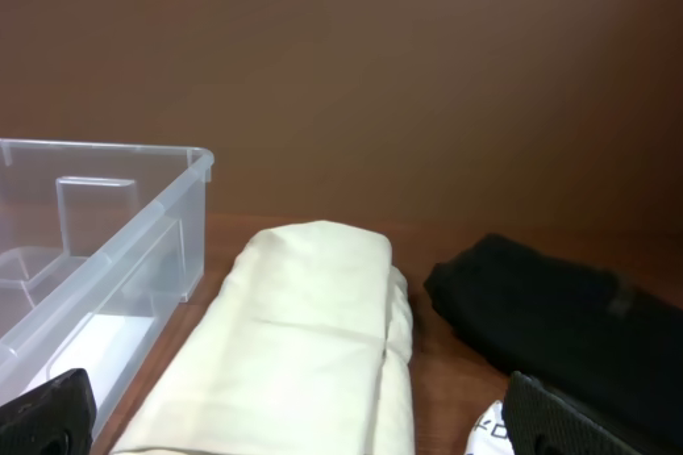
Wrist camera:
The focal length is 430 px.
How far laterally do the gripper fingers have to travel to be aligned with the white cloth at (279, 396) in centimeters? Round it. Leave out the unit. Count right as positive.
-2
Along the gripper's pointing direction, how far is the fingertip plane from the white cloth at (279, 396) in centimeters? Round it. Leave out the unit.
13
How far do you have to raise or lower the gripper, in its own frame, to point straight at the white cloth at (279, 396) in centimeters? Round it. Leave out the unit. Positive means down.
14
